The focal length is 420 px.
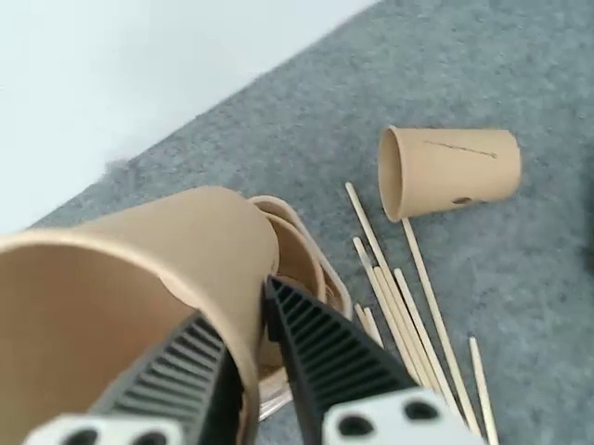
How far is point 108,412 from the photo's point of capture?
77 mm

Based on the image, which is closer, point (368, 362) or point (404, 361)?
point (368, 362)

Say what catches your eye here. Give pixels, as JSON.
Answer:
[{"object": "cup", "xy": [140, 269]}]

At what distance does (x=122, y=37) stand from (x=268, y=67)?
0.149 metres

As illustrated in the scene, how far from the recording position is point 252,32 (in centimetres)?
38.5

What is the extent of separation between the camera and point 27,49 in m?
0.290

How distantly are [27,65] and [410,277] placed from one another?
32.1 cm

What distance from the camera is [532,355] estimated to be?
11.53 inches

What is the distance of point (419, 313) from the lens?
0.314m

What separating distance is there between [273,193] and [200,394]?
297 mm

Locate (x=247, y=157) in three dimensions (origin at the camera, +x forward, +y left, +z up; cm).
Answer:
(39.2, 4.6, 6.3)

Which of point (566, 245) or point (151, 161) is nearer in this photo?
point (566, 245)

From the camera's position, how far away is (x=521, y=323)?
301mm

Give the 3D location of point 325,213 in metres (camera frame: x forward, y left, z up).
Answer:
(0.357, -0.025, 0.009)

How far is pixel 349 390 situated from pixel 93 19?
0.320m

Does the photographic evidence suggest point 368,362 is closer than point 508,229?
Yes

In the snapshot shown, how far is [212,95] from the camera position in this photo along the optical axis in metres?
0.412

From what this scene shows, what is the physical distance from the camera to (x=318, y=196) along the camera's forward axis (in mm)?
364
